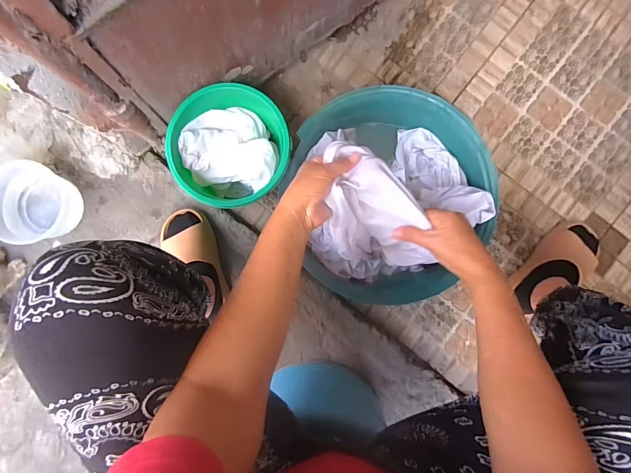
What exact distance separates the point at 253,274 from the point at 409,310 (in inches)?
17.70

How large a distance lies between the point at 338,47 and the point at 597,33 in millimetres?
516

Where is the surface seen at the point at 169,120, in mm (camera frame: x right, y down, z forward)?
(-237, -187, 559)

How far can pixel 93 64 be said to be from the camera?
1.290 ft

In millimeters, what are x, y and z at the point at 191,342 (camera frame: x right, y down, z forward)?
(-114, 96, 317)

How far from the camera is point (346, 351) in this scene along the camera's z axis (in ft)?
2.238

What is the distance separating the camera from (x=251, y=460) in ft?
0.944

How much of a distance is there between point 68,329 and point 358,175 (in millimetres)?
326

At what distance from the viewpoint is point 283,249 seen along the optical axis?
0.375m

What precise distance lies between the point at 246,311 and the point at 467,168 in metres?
0.500

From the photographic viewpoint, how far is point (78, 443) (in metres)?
0.260

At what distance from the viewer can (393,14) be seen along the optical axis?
736 millimetres

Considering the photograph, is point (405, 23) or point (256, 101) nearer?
point (256, 101)

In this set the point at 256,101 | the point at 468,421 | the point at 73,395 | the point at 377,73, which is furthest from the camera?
the point at 377,73

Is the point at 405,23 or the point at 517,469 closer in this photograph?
the point at 517,469

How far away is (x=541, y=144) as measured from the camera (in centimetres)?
73.8

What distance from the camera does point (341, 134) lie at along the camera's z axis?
0.674 m

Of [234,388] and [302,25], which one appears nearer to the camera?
[234,388]

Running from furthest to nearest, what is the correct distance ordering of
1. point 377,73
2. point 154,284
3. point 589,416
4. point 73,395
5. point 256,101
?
point 377,73
point 256,101
point 589,416
point 154,284
point 73,395

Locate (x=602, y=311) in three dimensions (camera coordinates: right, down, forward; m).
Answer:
(0.344, 0.091, 0.452)

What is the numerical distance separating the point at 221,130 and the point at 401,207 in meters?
0.345

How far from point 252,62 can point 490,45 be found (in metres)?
0.488

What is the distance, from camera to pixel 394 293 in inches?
27.48
